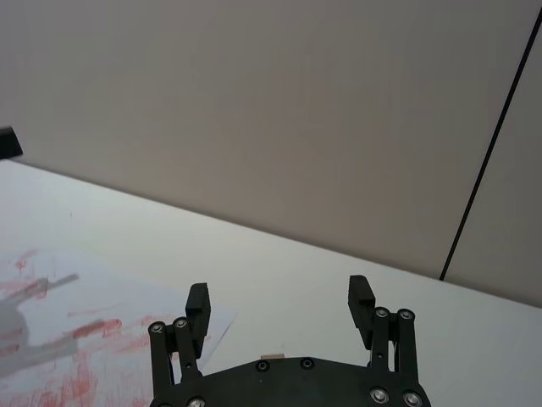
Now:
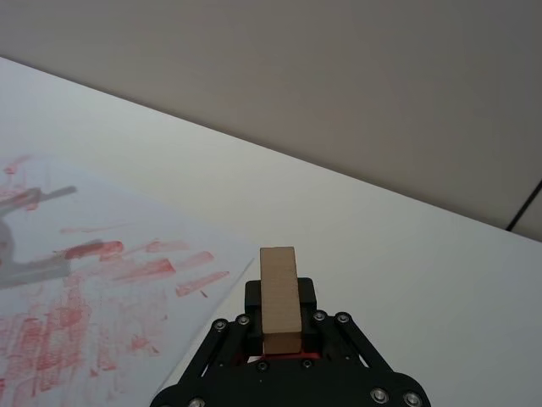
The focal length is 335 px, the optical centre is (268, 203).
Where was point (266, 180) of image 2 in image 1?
[240, 254]
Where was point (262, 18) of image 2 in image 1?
[227, 127]
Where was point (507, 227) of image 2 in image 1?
[440, 277]
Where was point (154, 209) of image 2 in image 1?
[146, 288]
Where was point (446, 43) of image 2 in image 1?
[364, 143]
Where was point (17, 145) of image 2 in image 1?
[24, 240]
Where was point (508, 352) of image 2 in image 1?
[440, 382]
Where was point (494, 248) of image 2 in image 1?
[429, 296]
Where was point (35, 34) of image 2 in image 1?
[37, 141]
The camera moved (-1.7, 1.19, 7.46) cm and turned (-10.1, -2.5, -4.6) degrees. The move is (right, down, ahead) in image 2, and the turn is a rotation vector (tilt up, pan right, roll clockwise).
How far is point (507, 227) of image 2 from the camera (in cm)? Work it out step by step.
In image 1: (440, 277)
Lens distortion: small
Without the rotation = (440, 277) rotated by (10.1, 2.5, 4.6) degrees = (450, 232)
Shift in x = 450 - 507 = -57 px
Pixels from centre = 450 - 268 = 182 px
Depth = (focal length * move right - pixels from centre * move ahead) / shift = (335 * (-1.7) - 182 * 7.46) / (-57) = (-569.5 - 1357.72) / (-57) = -1927.22 / (-57) = 33.8 cm
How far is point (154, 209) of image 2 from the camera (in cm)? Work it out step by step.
In image 1: (146, 288)
Lens distortion: small
Without the rotation = (146, 288) rotated by (10.1, 2.5, 4.6) degrees = (161, 218)
Shift in y = 218 - 209 = 9 px, too small to triangulate
Depth by eye: about 31.4 cm
